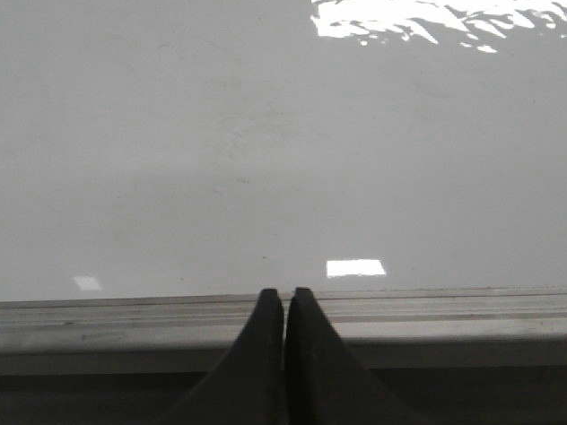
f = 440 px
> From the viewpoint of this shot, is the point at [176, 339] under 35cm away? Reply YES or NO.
YES
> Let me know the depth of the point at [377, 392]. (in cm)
7.2cm
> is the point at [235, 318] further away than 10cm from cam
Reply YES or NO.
YES
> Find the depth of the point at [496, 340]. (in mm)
161mm
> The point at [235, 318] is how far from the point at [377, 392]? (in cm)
9.8cm
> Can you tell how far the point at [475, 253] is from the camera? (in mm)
179mm
